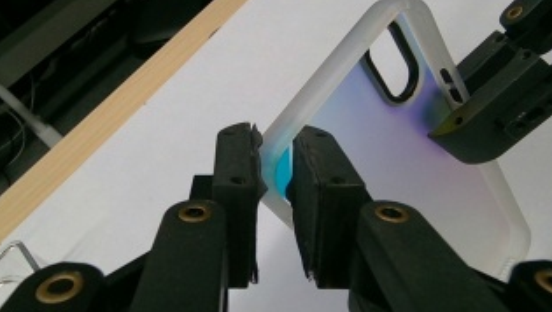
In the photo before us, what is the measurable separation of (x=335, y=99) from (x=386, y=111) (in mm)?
21

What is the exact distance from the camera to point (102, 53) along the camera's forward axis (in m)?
1.836

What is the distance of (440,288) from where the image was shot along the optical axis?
56 mm

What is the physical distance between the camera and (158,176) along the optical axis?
13.45 inches

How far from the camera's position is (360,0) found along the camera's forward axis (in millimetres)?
417

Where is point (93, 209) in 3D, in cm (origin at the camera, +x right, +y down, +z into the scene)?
(-16.8, 4.9, 33.9)

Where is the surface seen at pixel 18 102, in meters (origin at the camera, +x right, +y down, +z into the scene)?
(-1.011, -0.210, 1.416)

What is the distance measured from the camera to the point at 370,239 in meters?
0.069

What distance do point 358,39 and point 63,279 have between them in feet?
0.284

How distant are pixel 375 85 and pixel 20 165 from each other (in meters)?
1.712

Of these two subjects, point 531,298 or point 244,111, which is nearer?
point 531,298

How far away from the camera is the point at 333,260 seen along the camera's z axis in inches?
3.29

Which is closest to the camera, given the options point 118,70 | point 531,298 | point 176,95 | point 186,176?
point 531,298

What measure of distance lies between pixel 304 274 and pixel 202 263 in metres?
0.202

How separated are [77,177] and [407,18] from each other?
0.359m

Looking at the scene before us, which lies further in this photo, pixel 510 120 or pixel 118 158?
pixel 118 158

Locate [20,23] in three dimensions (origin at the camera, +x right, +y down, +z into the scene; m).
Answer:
(-1.032, -0.535, 1.455)

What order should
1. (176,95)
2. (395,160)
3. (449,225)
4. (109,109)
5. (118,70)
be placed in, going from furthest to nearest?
(118,70), (109,109), (176,95), (449,225), (395,160)

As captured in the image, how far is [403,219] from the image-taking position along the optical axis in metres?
0.072

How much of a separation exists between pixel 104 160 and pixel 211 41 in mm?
187

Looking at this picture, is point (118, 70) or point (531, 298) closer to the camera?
point (531, 298)

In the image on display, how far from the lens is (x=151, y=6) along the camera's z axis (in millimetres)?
1055

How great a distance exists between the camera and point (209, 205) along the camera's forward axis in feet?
0.252
